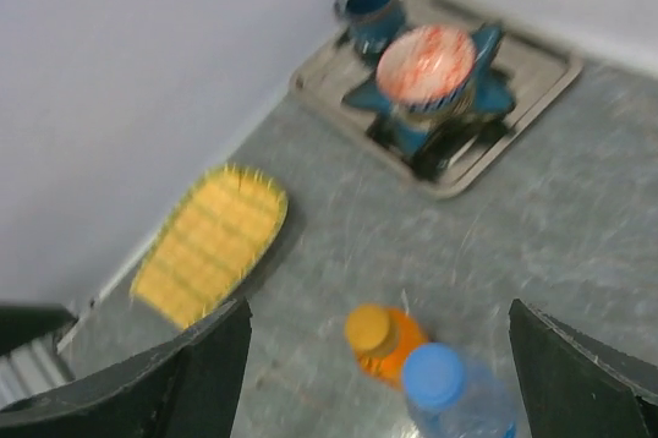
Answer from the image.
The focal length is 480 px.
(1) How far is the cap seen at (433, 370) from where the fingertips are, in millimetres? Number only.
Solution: 110
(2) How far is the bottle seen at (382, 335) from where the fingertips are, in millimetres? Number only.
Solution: 231
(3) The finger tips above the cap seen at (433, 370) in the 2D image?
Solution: yes
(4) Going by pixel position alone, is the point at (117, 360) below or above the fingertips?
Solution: below
